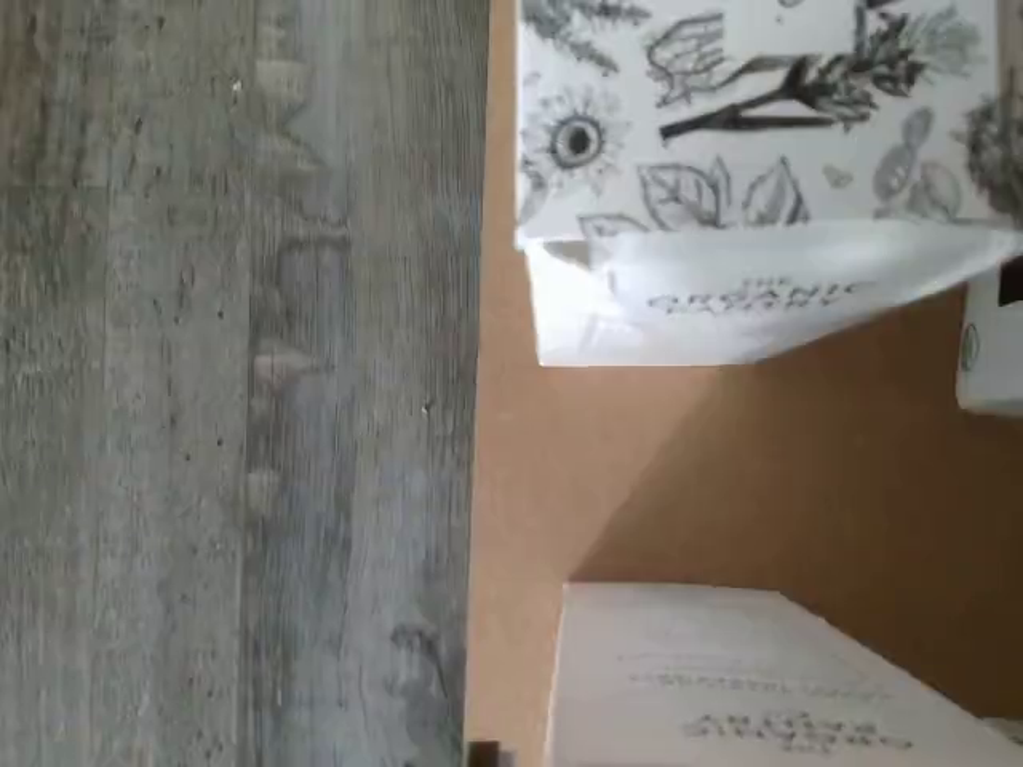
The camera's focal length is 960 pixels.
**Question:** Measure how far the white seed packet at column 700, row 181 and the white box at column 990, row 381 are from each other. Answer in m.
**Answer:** 0.188

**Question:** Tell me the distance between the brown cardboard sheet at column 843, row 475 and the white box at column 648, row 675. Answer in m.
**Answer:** 0.149

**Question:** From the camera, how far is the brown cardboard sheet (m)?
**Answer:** 0.291

